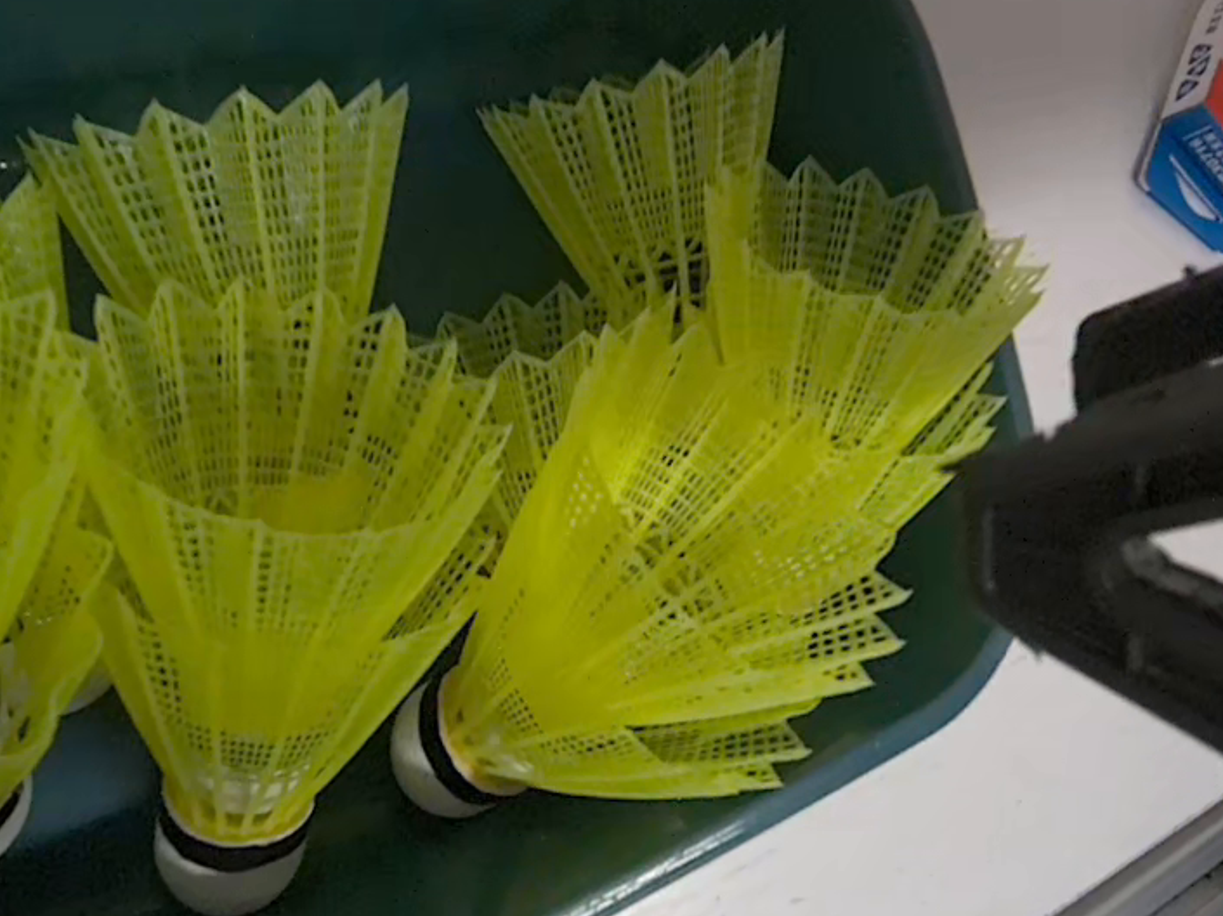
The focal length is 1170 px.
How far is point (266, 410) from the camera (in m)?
0.196
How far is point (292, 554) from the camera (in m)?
0.150
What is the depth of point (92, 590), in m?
0.158
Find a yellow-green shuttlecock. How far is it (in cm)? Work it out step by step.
Location: (299, 394)
Endpoints: (299, 300), (299, 861)
Size in the image = 861 − 300 = 561 px
Real size ≈ 9.1 cm
Depth = focal length × real size ÷ size in the image = 1170 × 9.1 ÷ 561 = 19.0 cm
